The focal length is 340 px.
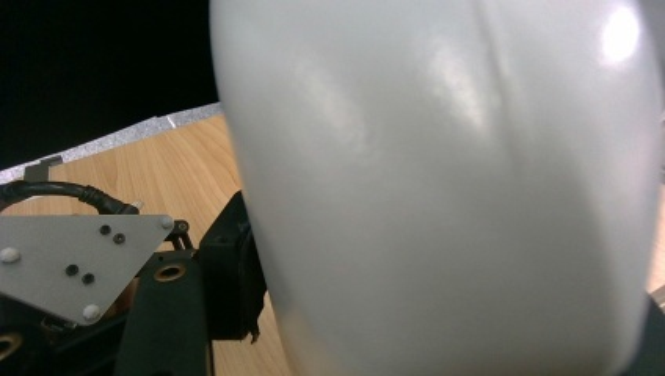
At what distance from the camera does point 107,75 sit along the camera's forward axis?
98.0cm

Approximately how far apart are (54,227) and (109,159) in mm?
268

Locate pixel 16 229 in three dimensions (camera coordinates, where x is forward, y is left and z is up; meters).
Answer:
(0.133, 0.124, -0.017)

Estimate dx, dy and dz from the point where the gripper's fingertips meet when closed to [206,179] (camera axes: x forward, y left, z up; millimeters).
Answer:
(239, 139, 15)

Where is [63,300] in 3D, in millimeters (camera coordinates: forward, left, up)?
(136, 108, -45)

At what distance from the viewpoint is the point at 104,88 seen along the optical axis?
991mm

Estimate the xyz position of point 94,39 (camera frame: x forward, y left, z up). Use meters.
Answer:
(0.908, 0.636, 0.397)

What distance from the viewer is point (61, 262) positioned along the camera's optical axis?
14.0 centimetres

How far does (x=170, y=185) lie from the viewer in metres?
0.35

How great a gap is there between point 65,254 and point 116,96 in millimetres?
1085

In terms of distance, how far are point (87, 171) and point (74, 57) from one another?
0.75 m

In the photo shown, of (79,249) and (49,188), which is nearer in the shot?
(79,249)

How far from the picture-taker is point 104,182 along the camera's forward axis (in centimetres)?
34.8

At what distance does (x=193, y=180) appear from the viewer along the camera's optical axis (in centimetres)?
35.1

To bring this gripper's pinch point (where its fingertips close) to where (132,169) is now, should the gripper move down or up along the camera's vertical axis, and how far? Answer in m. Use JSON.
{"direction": "up", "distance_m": 0.025}

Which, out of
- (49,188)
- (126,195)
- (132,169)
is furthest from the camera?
(132,169)

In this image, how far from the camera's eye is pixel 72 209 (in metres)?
0.34

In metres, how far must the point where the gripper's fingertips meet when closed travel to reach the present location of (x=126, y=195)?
0.31

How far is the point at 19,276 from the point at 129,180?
0.791ft

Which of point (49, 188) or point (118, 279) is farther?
point (49, 188)

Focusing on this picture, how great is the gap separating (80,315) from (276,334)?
0.14 metres

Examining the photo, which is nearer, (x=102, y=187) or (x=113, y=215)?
(x=113, y=215)

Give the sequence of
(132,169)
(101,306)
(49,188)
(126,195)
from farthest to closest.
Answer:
(132,169), (126,195), (49,188), (101,306)

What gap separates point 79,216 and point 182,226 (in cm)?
9.4

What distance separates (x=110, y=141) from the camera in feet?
3.81

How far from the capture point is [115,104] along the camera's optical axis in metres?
1.04
